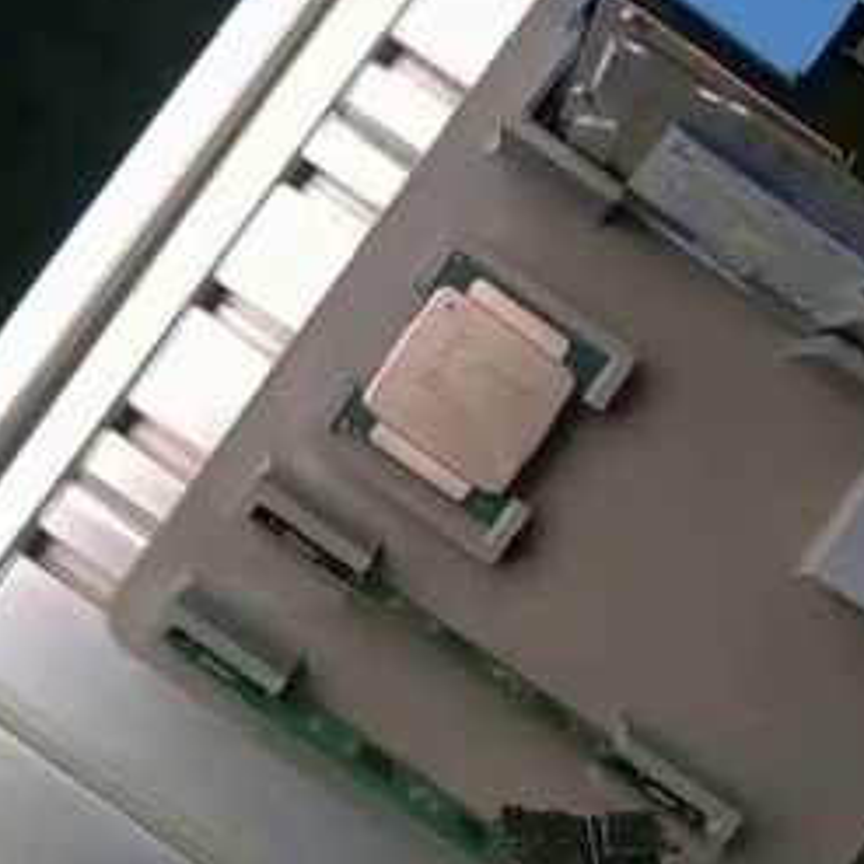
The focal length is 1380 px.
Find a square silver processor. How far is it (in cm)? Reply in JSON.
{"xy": [470, 390], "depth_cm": 34.6}
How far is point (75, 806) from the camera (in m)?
0.356
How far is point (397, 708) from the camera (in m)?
0.355
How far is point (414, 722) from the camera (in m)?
0.355
